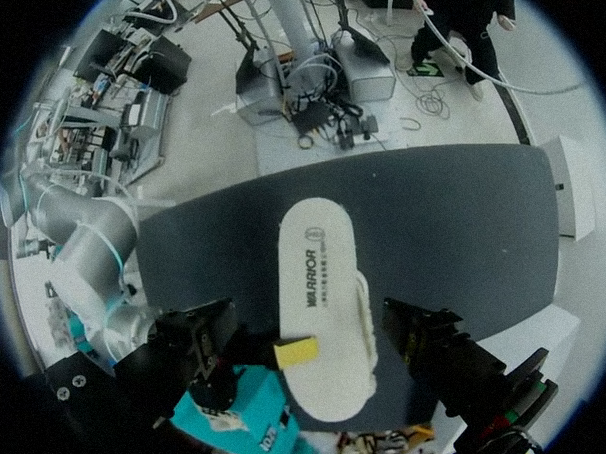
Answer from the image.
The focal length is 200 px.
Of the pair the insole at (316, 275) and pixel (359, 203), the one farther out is pixel (359, 203).
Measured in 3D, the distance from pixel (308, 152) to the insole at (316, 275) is 927mm.
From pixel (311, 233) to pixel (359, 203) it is 166mm.
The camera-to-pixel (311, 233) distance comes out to 173mm.
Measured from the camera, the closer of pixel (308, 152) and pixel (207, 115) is pixel (308, 152).
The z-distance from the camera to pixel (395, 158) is 294mm.
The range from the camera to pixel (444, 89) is 846mm.
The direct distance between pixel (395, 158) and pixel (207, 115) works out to 1531mm.
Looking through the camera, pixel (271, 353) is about 147mm away.
